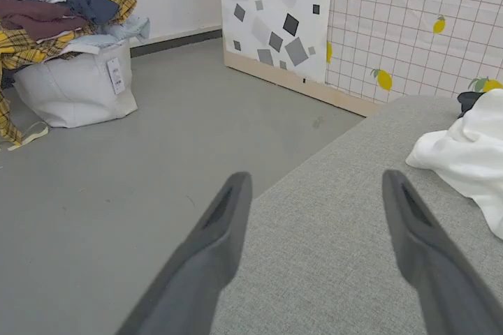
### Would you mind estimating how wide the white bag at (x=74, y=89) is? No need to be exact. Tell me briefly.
roughly 224 mm

